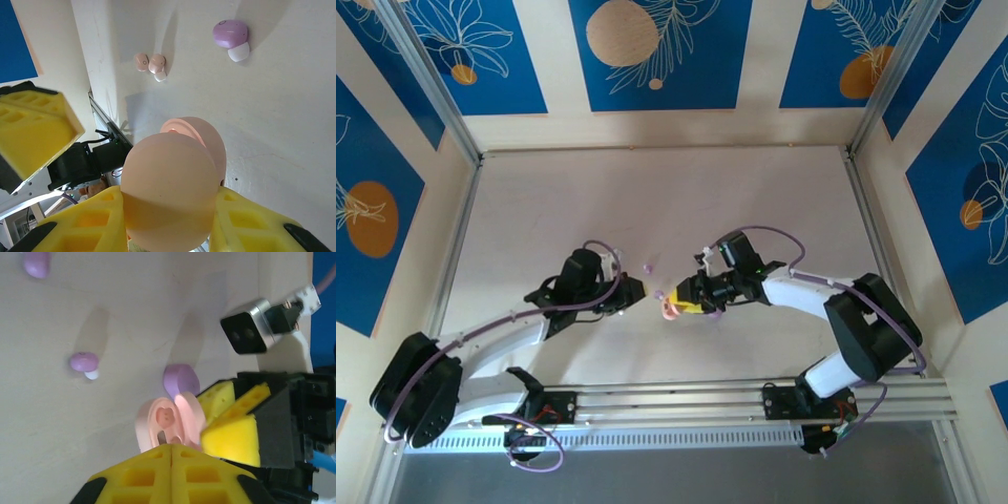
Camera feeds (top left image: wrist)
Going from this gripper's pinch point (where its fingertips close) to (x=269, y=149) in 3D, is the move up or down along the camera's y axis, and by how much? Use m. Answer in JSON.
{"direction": "up", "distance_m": 0.018}

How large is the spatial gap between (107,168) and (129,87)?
0.191m

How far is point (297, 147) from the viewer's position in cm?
11.5

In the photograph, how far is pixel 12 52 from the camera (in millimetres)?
532

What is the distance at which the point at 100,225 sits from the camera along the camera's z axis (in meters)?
0.069

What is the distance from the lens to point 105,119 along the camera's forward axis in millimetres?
571

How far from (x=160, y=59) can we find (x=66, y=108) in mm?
110

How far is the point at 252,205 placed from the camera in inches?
2.90

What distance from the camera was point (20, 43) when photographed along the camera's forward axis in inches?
20.96

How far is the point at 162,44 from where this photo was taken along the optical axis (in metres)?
0.205

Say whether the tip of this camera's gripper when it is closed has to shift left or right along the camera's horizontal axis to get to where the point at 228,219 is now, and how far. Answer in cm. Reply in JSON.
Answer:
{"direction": "right", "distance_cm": 1.9}

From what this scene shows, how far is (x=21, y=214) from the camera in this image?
79.8 cm

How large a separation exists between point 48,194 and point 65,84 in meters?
0.370

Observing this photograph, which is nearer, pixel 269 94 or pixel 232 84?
pixel 269 94

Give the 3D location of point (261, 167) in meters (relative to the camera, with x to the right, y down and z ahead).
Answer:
(0.066, 0.029, 0.142)

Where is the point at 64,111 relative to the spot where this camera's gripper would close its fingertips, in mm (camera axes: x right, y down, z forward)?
(-61, -42, 26)

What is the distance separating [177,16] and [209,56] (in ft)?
0.160

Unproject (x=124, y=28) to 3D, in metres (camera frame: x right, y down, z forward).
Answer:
(-0.056, -0.130, 0.272)

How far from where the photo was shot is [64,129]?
0.115 meters

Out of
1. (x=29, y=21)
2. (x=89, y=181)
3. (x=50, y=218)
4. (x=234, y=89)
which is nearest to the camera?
(x=50, y=218)

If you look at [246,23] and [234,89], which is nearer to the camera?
[246,23]

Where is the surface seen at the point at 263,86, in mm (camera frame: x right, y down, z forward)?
(58, -24, 122)

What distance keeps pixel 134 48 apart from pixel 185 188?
0.754 ft

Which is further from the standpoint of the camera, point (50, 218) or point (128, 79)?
point (128, 79)

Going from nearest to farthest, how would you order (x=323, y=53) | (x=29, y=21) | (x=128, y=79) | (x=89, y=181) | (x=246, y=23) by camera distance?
(x=323, y=53)
(x=246, y=23)
(x=128, y=79)
(x=89, y=181)
(x=29, y=21)

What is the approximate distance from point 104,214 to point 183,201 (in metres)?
0.029

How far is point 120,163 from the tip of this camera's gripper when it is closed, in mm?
360
